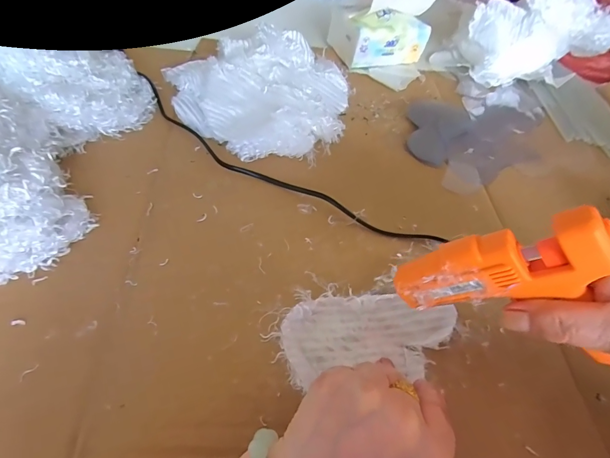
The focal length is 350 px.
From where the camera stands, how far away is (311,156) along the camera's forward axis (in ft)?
1.262

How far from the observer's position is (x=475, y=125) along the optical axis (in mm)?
454

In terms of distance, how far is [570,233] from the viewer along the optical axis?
0.169 meters

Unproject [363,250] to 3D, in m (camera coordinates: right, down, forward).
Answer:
(0.053, 0.019, 0.322)

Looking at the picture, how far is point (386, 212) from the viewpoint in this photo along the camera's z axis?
348 millimetres

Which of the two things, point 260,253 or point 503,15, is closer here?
point 260,253

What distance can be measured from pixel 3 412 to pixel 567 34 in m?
0.783

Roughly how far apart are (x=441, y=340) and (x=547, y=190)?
0.243 meters

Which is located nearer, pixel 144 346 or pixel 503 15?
pixel 144 346

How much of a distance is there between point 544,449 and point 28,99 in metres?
0.508

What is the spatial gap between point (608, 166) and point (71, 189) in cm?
59.3

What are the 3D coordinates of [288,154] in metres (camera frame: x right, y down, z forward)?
(-0.019, -0.082, 0.386)

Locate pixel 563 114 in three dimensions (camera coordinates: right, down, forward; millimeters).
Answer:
(349, -155, 490)

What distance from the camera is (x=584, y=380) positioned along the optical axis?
272 mm

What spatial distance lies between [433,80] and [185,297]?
1.553 feet

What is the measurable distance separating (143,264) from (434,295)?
8.83 inches

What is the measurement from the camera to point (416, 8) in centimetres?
51.8

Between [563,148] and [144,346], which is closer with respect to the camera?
[144,346]

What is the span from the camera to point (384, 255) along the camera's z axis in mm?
321

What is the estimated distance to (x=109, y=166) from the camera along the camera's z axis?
0.350 m

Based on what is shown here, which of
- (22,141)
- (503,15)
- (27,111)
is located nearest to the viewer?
(22,141)

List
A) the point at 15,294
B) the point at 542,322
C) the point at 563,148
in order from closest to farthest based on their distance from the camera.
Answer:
1. the point at 542,322
2. the point at 15,294
3. the point at 563,148

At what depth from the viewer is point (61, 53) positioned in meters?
0.340
